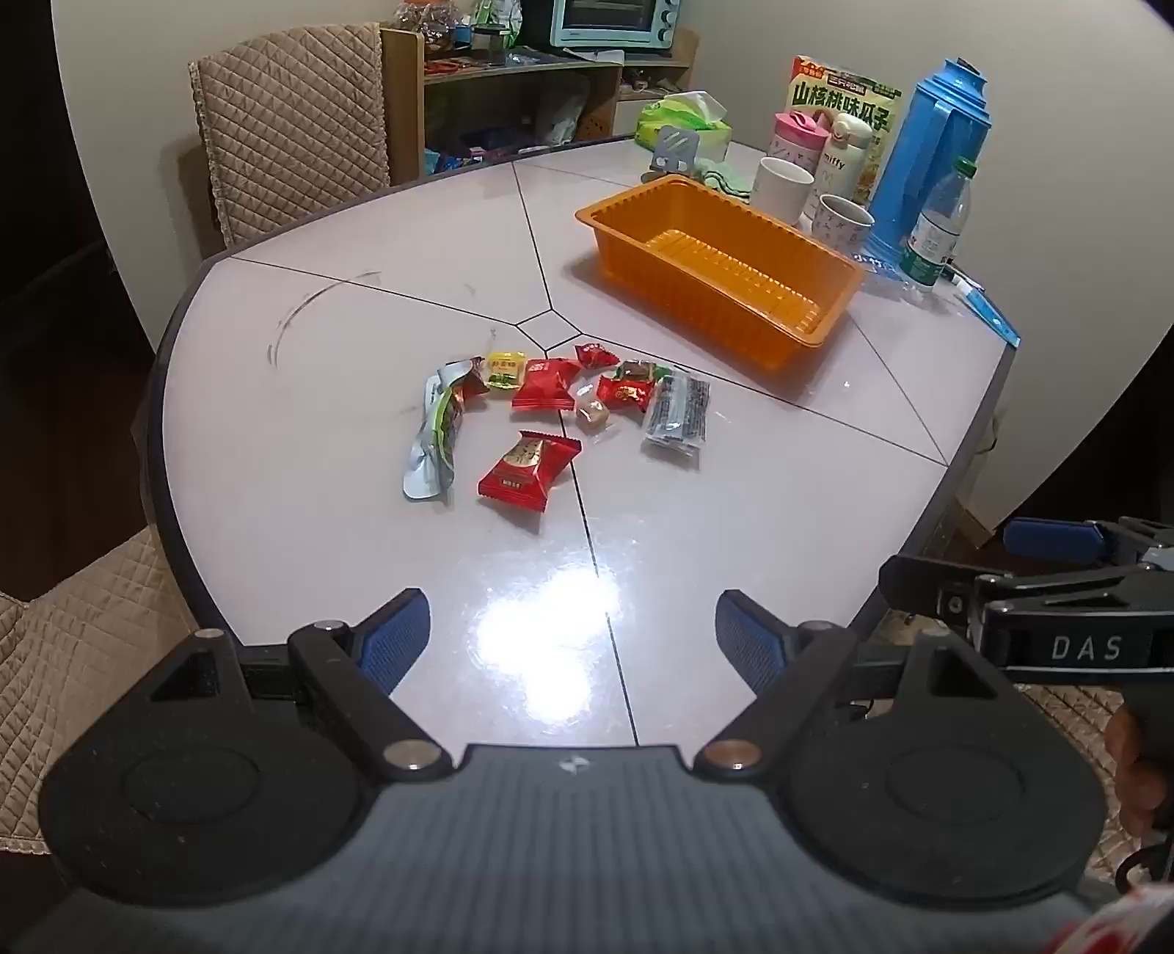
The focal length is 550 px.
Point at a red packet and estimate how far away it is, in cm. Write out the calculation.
Position in the image: (523, 475)
Opposite edges: (508, 502), (549, 435)
Size in pixels = sqrt((549 - 508)^2 + (502 - 435)^2) = 79 px
True size: about 5.6 cm
Depth = focal length * true size / size in pixels = 550 * 5.6 / 79 = 39.0 cm
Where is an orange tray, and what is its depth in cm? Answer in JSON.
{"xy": [727, 269], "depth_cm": 61.2}
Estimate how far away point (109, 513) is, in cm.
105.3
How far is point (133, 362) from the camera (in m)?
1.25
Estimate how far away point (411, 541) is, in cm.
36.0
